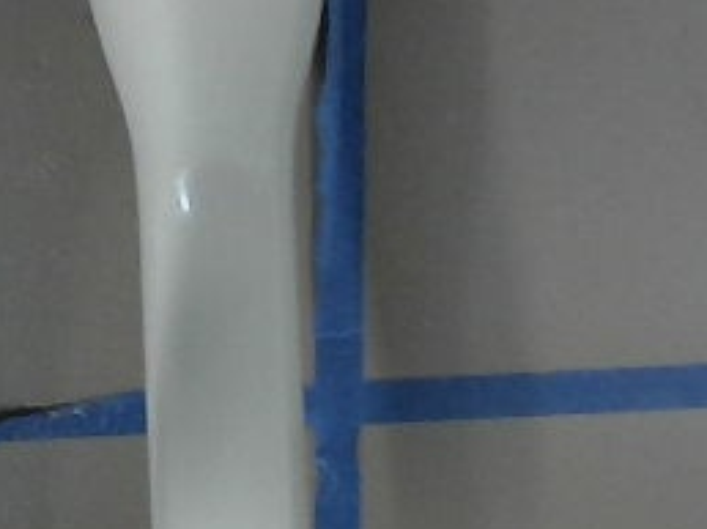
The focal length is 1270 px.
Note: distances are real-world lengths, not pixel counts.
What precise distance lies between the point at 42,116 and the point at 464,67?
0.261 feet

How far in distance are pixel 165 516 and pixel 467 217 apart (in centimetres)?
9.2

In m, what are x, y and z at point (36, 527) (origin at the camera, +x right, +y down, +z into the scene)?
(-0.065, 0.055, 0.259)

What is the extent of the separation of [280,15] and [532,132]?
83 mm

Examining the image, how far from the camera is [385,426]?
0.864 feet

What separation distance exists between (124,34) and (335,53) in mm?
65

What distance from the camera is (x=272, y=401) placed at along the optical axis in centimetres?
19.3

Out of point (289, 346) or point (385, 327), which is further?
point (385, 327)

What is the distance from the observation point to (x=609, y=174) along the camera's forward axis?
25.4cm

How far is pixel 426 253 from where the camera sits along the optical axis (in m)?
0.253

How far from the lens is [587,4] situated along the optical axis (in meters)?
0.242

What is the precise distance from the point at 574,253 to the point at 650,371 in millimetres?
31

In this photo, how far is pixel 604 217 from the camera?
10.09 inches

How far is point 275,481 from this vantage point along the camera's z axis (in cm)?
19.4

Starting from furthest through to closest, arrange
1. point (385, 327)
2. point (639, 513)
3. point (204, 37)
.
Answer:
1. point (639, 513)
2. point (385, 327)
3. point (204, 37)

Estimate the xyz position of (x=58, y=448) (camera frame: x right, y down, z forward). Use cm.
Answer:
(-6.0, 3.7, 25.4)

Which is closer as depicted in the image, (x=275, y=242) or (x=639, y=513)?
(x=275, y=242)

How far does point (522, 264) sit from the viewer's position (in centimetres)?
25.7

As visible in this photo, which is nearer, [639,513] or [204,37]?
[204,37]

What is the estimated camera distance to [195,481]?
0.190 meters

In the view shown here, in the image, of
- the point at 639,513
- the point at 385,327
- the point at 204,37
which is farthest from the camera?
the point at 639,513

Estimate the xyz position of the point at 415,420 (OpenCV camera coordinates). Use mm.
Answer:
(12, 32, 264)

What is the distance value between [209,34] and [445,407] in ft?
0.370
